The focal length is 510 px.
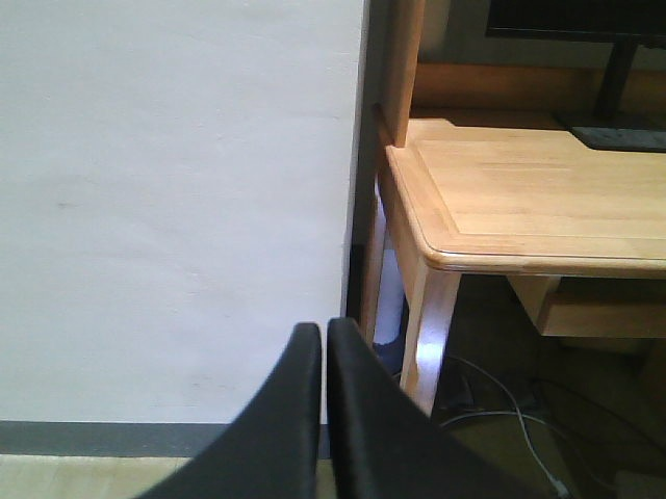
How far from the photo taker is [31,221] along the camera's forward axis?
833 mm

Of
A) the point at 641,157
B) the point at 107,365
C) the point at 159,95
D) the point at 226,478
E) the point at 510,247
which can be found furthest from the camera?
the point at 107,365

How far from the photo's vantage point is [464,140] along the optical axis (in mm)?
823

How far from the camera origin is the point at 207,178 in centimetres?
80.0

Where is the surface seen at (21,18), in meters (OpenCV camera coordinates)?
(-0.391, -0.273, 0.675)

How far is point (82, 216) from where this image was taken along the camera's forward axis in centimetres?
82.9

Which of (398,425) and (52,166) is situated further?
(52,166)

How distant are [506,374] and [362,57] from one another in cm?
103.4

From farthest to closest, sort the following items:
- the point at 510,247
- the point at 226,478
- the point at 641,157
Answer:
the point at 641,157 → the point at 510,247 → the point at 226,478

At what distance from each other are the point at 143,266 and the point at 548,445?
100.4 centimetres

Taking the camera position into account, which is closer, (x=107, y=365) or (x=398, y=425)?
(x=398, y=425)

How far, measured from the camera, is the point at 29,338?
0.954 meters

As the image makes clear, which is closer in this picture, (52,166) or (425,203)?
(425,203)

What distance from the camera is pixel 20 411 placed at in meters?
1.051

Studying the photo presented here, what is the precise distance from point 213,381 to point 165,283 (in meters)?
0.245

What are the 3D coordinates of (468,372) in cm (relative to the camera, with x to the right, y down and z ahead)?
(39.7, 39.3, 140.7)

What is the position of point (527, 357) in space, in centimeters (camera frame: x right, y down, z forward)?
(57.8, 36.5, 146.7)

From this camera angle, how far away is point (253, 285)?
904 mm

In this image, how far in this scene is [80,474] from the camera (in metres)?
1.067

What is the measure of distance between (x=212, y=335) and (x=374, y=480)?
0.938 meters

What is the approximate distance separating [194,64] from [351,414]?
70.5 centimetres

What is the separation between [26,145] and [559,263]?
73.5 centimetres

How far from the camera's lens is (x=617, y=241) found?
567 mm
